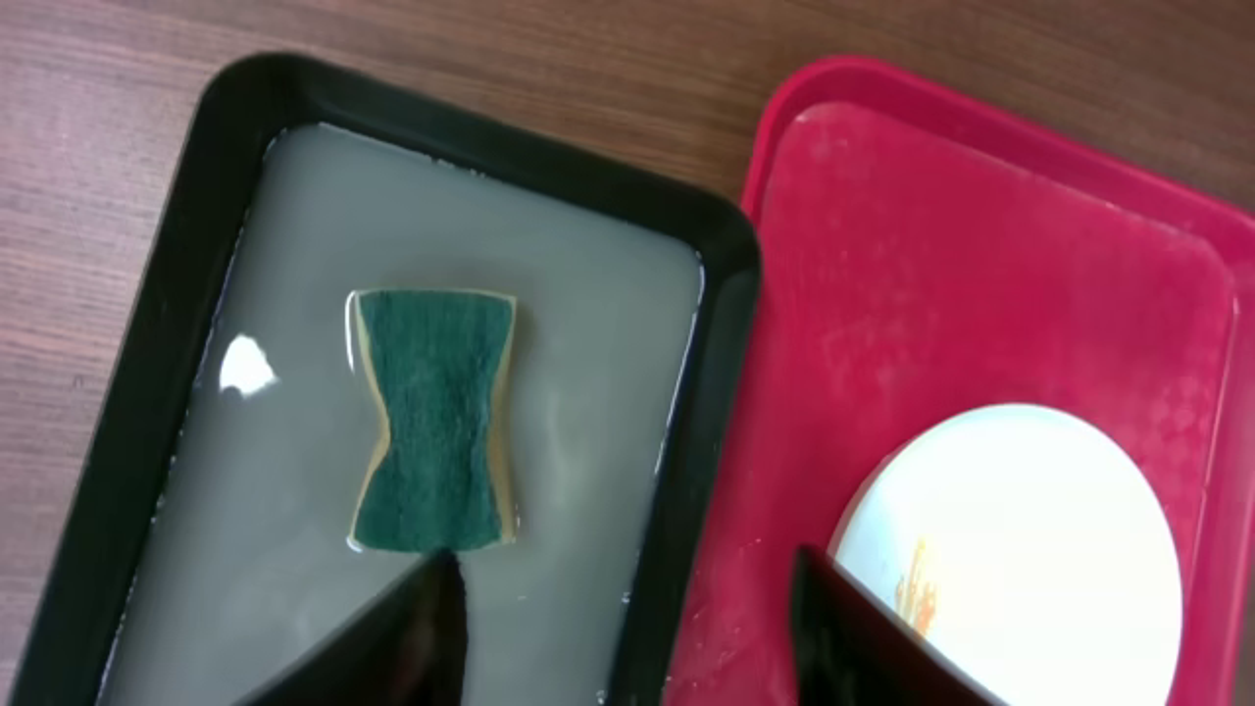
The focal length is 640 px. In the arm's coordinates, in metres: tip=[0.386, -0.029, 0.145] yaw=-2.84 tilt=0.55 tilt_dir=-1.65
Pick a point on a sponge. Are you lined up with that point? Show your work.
Sponge: pixel (434, 334)
Where the gripper would land: (535, 461)
Error right in the picture ≈ -0.036 m
Error up in the picture ≈ 0.046 m
Picture right, in the arm's axes = (cos(yaw), sin(yaw)) = (cos(-2.84), sin(-2.84)) = (-0.955, -0.297)
Picture up, in the arm's axes = (-sin(yaw), cos(yaw)) = (0.297, -0.955)
Move = error right × picture right + error up × picture up = -0.036 × (-0.955, -0.297) + 0.046 × (0.297, -0.955) = (0.048, -0.033) m
Target = tip + move = (0.386, -0.029) + (0.048, -0.033) = (0.434, -0.062) m
Distance to move = √(0.048² + (-0.033)²) = 0.058 m
Lined up (within 0.02 m)? 0.058 ≥ 0.02, so no
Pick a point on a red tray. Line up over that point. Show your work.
Red tray: pixel (1001, 271)
Where the gripper would land: (535, 461)
Error right in the picture ≈ 0.216 m
Error up in the picture ≈ 0.086 m
Picture right, in the arm's axes = (cos(yaw), sin(yaw)) = (cos(-2.84), sin(-2.84)) = (-0.955, -0.297)
Picture up, in the arm's axes = (-sin(yaw), cos(yaw)) = (0.297, -0.955)
Move = error right × picture right + error up × picture up = 0.216 × (-0.955, -0.297) + 0.086 × (0.297, -0.955) = (-0.181, -0.146) m
Target = tip + move = (0.386, -0.029) + (-0.181, -0.146) = (0.205, -0.175) m
Distance to move = √((-0.181)² + (-0.146)²) = 0.233 m
Already lined up (within 0.02 m)? 0.233 ≥ 0.02, so no
